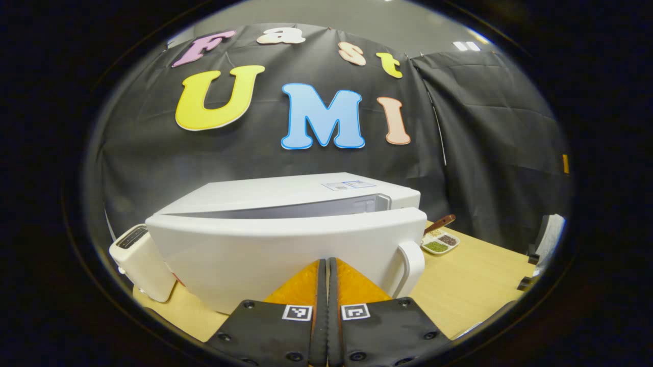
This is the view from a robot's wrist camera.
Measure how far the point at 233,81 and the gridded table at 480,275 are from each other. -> no gridded table in view
Where in the image can you see the microwave oven? -> 285,245
